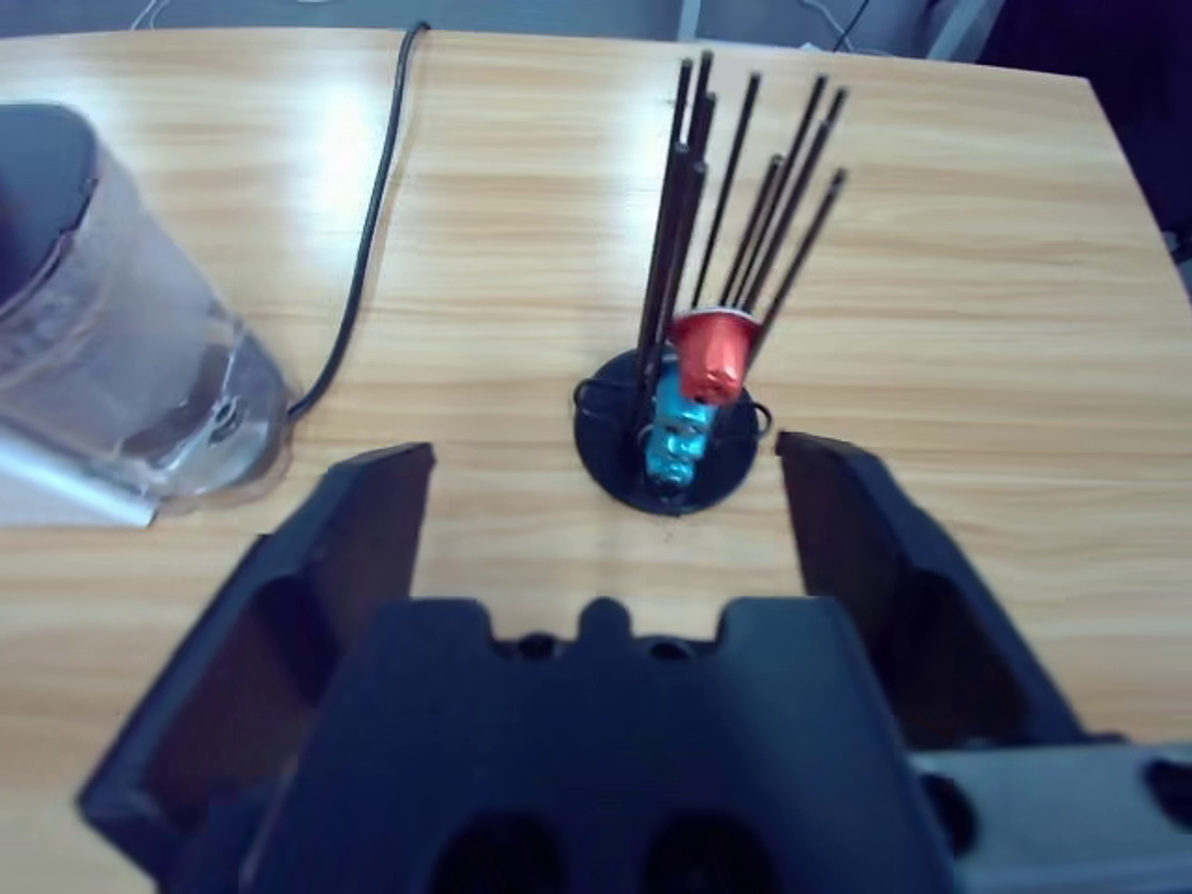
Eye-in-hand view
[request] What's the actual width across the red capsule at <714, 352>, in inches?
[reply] 1.1 inches
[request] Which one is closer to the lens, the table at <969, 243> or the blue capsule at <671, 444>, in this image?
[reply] The blue capsule
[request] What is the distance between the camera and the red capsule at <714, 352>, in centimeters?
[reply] 19.5 centimeters
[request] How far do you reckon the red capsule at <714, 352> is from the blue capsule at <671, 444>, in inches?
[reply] 2.8 inches
